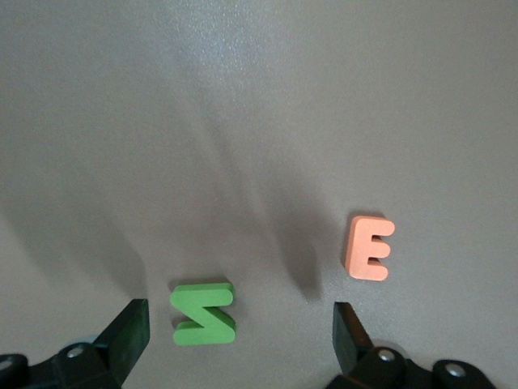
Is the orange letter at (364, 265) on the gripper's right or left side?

right

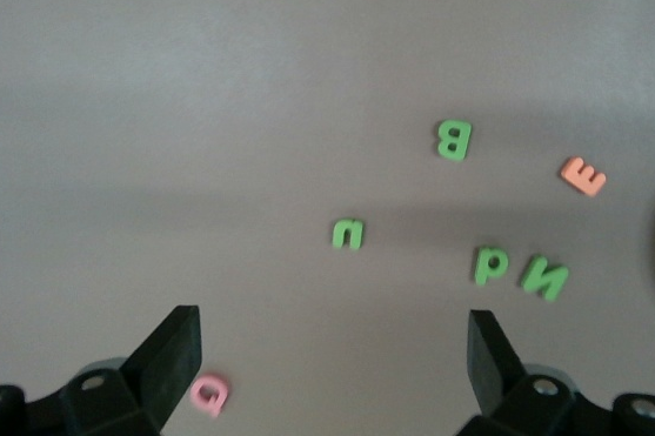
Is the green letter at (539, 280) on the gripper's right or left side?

right

